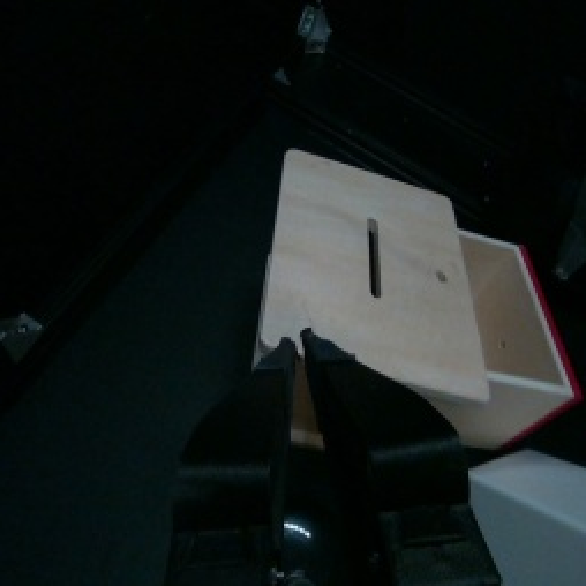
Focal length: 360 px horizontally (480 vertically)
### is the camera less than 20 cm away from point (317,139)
nope

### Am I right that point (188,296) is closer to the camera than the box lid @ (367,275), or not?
nope

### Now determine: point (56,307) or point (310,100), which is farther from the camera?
point (310,100)

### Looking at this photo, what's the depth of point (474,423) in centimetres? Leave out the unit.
26.6

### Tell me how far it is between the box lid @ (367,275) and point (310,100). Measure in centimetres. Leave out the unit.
37.4

